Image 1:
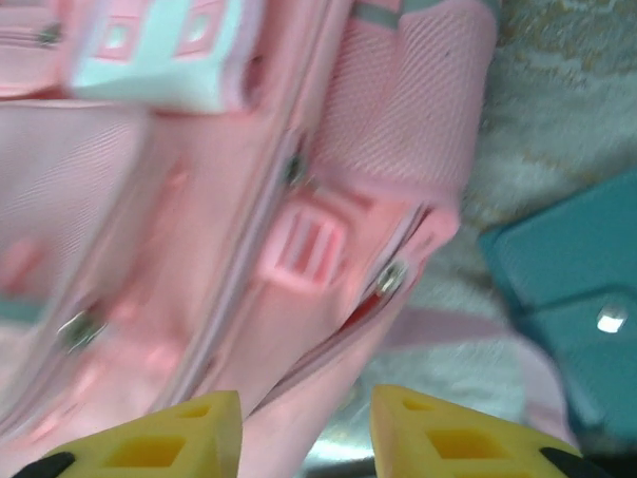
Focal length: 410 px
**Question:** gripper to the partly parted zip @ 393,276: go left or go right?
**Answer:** Confirmed: right.

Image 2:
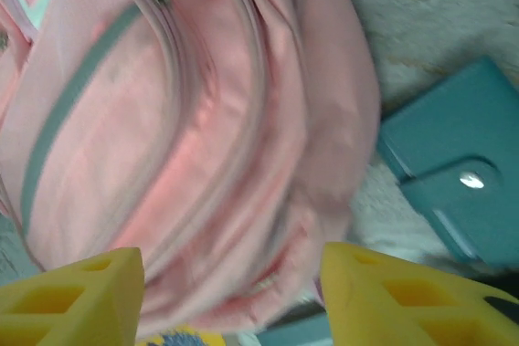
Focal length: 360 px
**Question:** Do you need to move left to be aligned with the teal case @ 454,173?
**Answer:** no

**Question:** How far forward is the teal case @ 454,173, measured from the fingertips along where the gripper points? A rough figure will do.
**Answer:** Approx. 0.10 m.

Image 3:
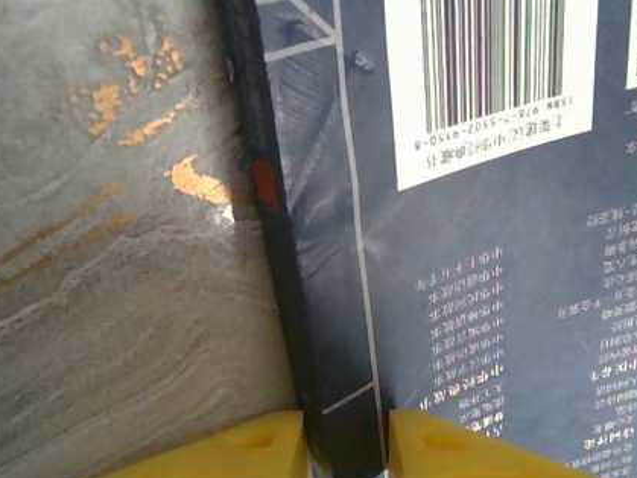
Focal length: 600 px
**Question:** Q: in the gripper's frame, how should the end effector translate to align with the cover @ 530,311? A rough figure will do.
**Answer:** Adjust 0.03 m right and 0.02 m up.

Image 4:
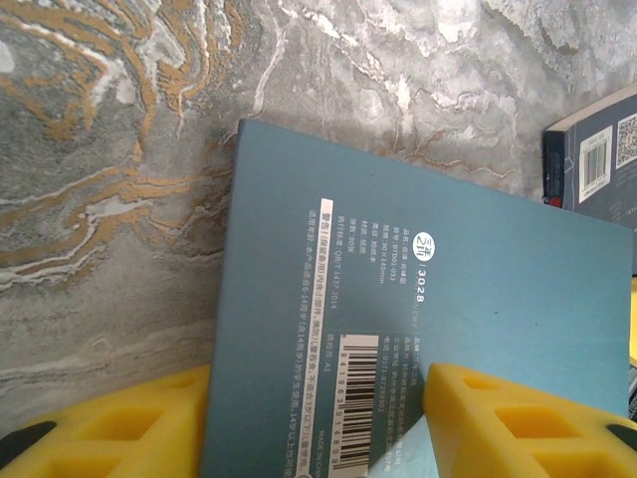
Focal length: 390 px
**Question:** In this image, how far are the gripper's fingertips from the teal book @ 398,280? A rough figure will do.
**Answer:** I estimate 0.03 m.

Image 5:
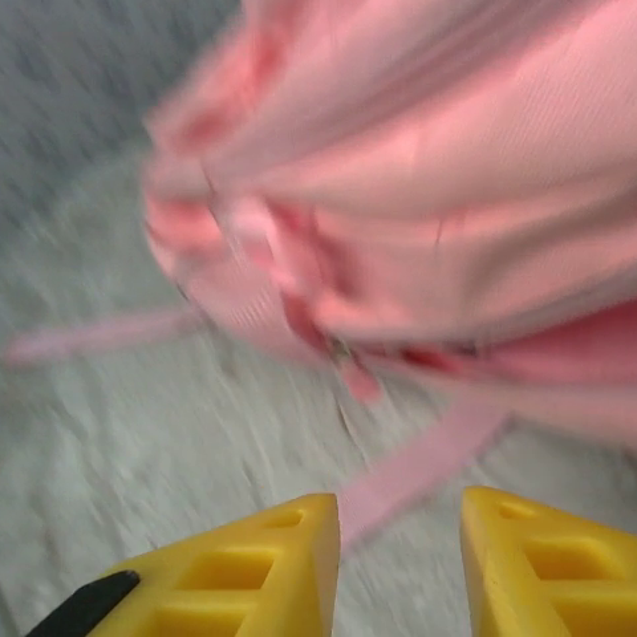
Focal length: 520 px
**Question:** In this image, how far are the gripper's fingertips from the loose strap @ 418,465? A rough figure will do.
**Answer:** The fingertips are 0.15 m from the loose strap @ 418,465.

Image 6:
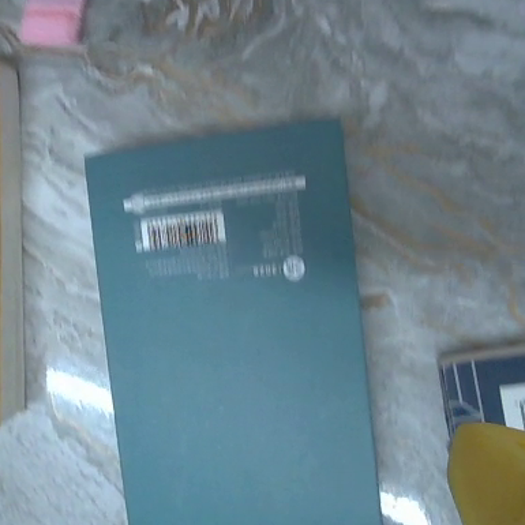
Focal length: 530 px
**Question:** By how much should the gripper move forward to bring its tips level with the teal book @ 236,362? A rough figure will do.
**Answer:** 0.08 m or so.

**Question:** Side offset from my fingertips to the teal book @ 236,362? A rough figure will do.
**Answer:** It comes to 0.01 m right.

